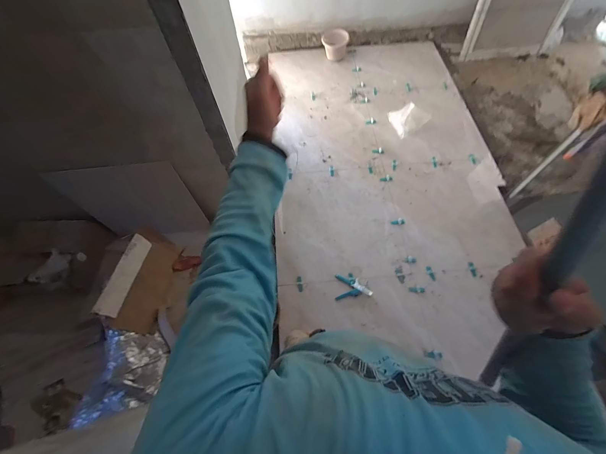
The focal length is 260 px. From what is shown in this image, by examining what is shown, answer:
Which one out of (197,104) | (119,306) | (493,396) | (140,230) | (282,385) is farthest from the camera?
(140,230)

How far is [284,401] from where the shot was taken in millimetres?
203

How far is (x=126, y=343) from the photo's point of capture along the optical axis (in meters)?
1.209

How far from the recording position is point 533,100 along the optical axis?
2.060 meters

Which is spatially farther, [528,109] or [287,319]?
[528,109]

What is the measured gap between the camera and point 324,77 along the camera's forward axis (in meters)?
2.123

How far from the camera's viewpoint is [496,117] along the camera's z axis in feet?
6.373

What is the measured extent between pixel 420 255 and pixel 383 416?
4.664 ft

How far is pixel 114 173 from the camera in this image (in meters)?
1.220

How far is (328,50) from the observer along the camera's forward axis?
222.5 cm

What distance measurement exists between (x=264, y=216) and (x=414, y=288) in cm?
128.0

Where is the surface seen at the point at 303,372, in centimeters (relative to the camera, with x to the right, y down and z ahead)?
(0.1, 13.9, 24.4)

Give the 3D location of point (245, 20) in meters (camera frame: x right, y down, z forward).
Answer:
(-0.466, -1.667, 2.064)

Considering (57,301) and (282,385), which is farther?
(57,301)

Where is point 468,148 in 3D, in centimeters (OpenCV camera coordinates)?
(117.3, -55.6, 181.7)

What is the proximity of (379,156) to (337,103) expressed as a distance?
58.7 cm

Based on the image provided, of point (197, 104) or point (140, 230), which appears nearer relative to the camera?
point (197, 104)

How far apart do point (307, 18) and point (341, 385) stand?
2569 millimetres

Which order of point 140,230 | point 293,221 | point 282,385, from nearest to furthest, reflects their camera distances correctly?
point 282,385 → point 140,230 → point 293,221

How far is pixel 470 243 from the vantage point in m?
1.576

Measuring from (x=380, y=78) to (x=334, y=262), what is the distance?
160.3 centimetres

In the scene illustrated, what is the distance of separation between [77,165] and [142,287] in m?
0.621

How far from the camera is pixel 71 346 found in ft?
4.590
